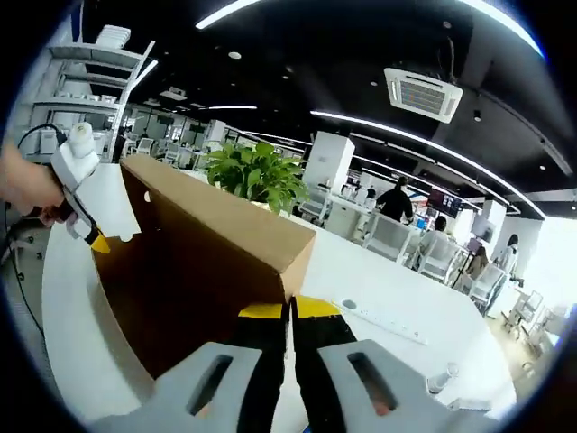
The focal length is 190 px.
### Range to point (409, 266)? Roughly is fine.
2.5 meters

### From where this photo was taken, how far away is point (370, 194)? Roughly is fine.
5.5 meters

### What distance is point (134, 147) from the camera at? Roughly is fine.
3.8 meters

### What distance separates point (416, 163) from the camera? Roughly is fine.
5.1 meters

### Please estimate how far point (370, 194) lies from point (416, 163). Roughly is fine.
2.0 meters

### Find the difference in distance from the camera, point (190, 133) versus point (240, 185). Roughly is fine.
5.2 meters

